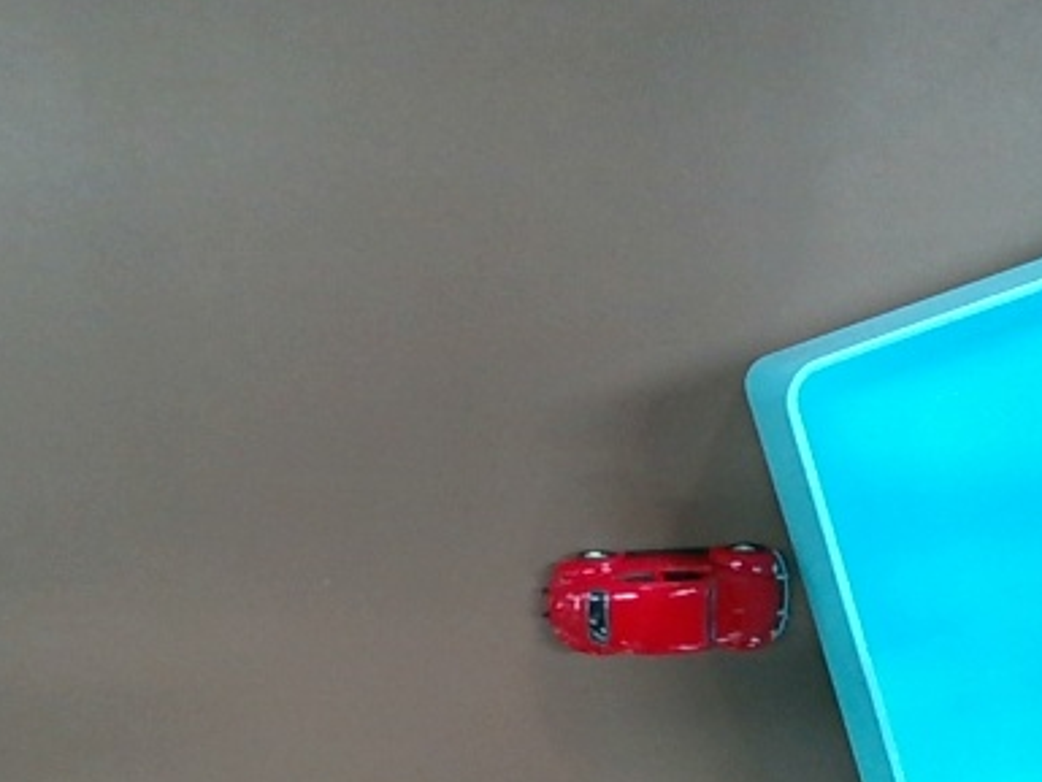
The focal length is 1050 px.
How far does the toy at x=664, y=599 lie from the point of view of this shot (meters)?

0.462m

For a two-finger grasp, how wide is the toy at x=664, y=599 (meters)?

0.047m

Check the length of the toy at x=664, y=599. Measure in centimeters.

10.9cm

